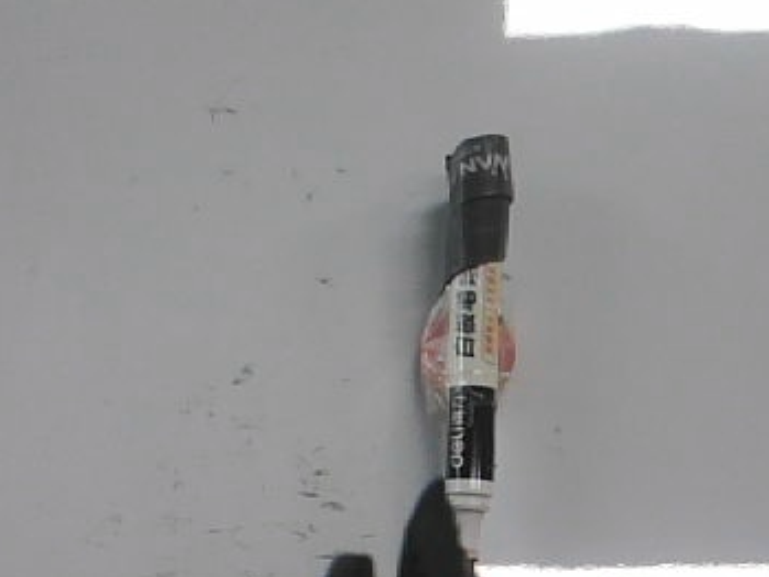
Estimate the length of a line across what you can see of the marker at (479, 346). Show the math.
True span: about 2.7 cm
Edge pixels: (424, 346), (512, 346)
Span in pixels = 512 - 424 = 88 px
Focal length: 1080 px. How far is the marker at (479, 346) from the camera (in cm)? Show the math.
Distance from the camera = focal length * true span / span in pixels = 1080 * 2.7 / 88 = 33.1 cm
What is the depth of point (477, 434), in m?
0.314
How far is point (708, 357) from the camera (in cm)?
34.6
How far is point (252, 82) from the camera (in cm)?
36.6
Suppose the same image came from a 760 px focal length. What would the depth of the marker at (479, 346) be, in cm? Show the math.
Distance from the camera = focal length * true span / span in pixels = 760 * 2.7 / 88 = 23.3 cm
